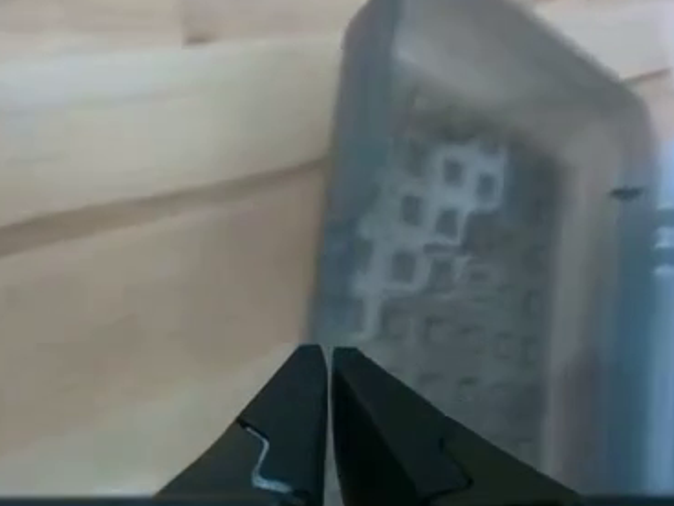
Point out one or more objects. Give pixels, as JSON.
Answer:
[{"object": "open lid", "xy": [328, 321]}]

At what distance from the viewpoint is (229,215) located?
0.519ft

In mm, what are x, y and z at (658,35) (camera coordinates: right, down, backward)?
(144, -98, -286)

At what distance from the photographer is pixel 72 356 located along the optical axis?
5.23 inches

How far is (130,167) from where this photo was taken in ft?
0.477

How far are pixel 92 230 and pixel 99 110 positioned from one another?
3.0 cm

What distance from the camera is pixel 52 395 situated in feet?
0.426

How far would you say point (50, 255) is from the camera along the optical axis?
133mm

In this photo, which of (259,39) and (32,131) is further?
(259,39)

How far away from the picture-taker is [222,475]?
60mm

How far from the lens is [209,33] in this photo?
162 mm

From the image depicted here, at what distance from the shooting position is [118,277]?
0.459 feet

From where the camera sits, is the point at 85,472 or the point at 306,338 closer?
the point at 85,472

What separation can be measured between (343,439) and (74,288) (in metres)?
0.080

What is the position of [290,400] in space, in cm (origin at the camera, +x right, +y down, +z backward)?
(-0.7, 2.0, -8.0)

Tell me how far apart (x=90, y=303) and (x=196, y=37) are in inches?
3.03

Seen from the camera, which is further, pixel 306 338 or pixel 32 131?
pixel 306 338

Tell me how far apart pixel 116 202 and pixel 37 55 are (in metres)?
0.039
